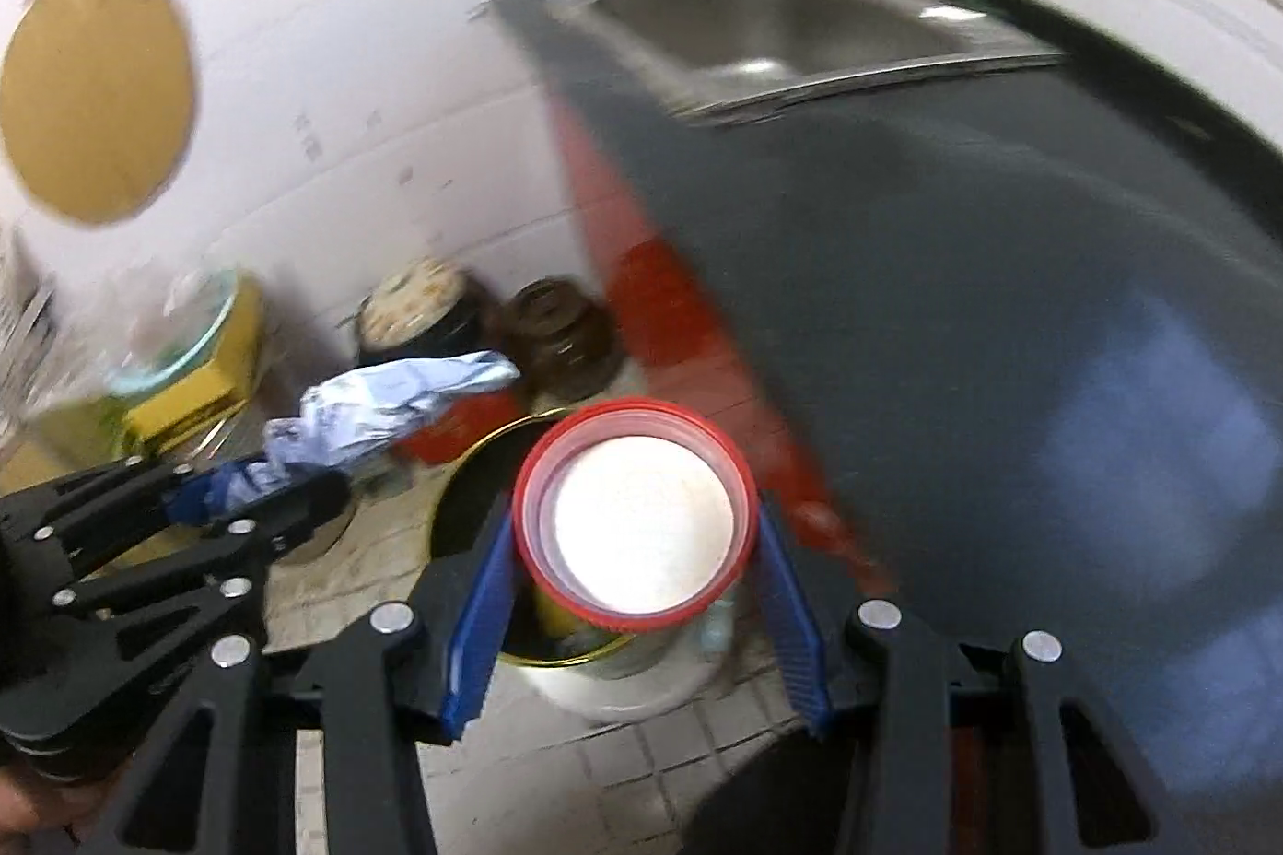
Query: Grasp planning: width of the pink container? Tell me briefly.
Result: For the pink container, the width is 0.048 metres.
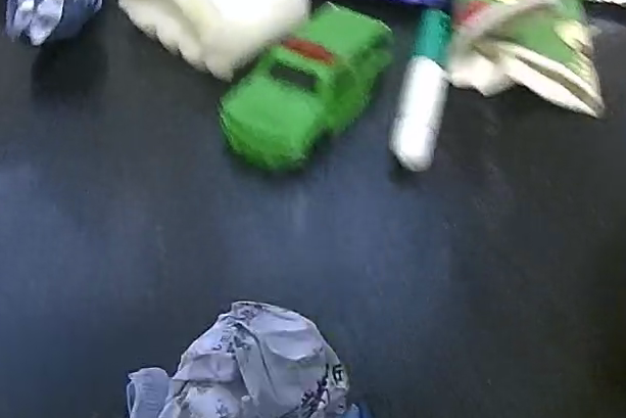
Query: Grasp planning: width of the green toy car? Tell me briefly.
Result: For the green toy car, the width is 0.040 metres.
